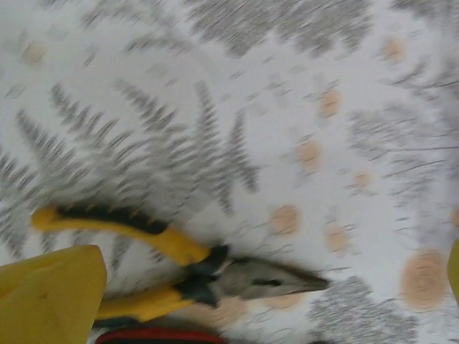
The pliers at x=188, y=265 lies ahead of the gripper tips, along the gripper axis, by 6.1 centimeters.
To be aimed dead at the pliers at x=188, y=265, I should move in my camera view down.
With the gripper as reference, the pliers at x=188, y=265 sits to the left.
